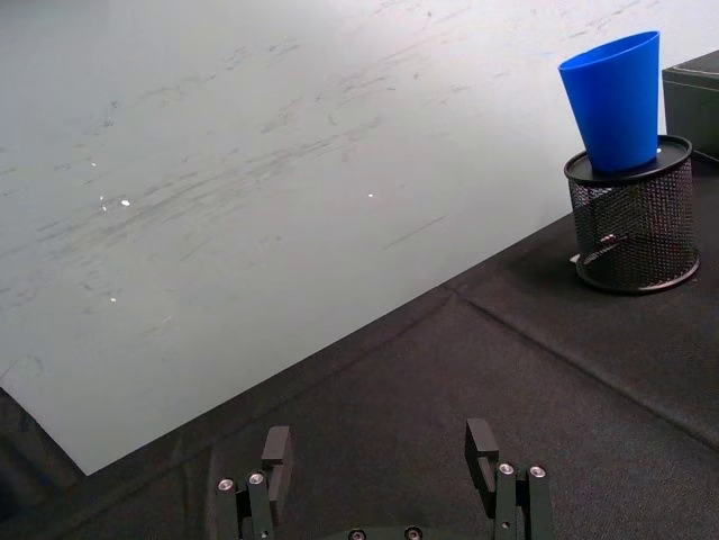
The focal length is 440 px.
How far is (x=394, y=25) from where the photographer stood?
0.634m

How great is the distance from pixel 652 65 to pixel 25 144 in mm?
667

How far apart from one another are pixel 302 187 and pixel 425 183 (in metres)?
0.202

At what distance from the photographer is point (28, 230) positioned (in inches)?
22.87

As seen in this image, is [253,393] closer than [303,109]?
Yes

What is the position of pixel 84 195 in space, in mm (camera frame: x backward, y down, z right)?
(-587, -91, -370)

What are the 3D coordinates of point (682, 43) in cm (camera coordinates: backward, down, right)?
(-79.1, -39.6, 57.9)

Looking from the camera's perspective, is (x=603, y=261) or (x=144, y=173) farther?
(x=144, y=173)

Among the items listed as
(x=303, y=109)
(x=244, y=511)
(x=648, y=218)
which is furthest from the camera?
(x=303, y=109)

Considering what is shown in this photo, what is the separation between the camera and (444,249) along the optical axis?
2.549 feet

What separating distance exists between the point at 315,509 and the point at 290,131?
1.650 ft

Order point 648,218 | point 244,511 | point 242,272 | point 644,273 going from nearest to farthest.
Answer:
point 244,511
point 648,218
point 644,273
point 242,272

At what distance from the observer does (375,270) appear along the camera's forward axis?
749 mm

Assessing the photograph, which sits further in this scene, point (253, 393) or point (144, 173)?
point (144, 173)

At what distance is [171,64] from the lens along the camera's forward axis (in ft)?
1.867

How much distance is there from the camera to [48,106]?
54.5 centimetres

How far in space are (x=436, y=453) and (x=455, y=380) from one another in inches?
2.57

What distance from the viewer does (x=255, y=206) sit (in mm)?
657

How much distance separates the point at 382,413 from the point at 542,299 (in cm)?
16.8

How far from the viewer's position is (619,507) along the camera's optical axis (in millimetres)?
215

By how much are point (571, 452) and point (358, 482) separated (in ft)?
0.432

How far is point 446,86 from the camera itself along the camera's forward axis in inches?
26.95

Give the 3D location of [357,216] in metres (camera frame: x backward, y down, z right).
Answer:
(-0.710, -0.075, -0.006)
